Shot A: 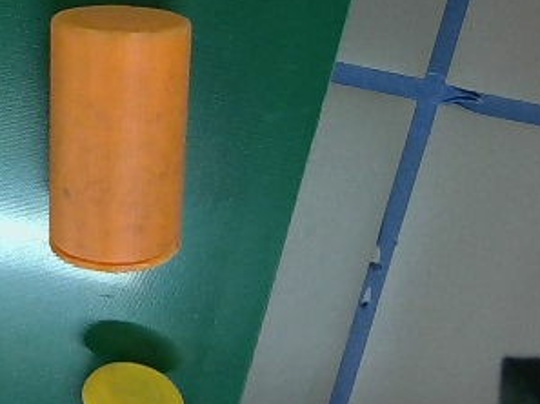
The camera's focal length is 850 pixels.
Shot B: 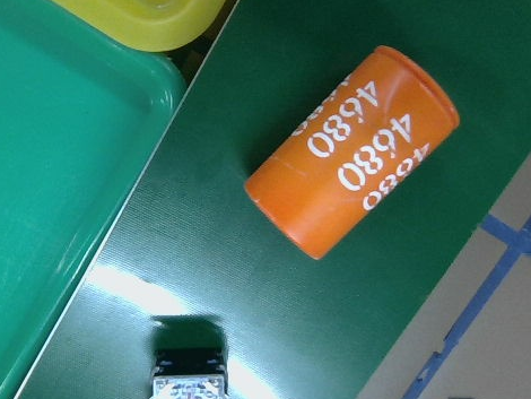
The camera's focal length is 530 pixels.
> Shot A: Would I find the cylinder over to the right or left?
left
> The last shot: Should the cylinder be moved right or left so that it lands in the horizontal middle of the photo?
left
